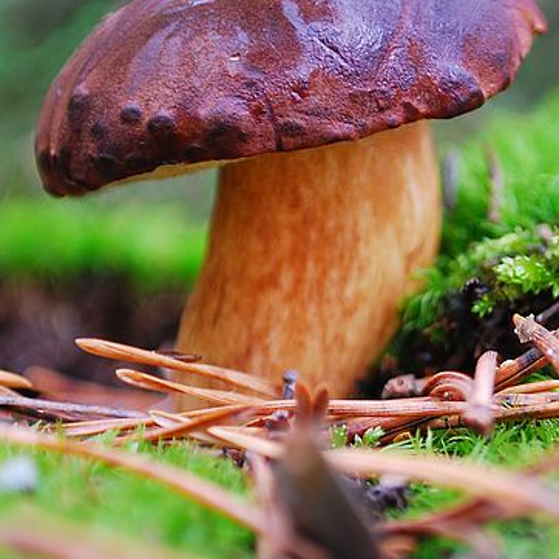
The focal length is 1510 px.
Q: What's the z-distance of the mushroom near x=295, y=127 from the camera?
a) 321 millimetres b) 226 millimetres
A: b
Q: Now find how far the mushroom stem near x=314, y=255 is from the mushroom near x=295, y=127.
a) 43 millimetres b) 85 millimetres
A: a
Q: Work out whether the mushroom stem near x=314, y=255 or the dry stick near x=445, y=477 is the more distant one.
a) the dry stick b) the mushroom stem
A: b
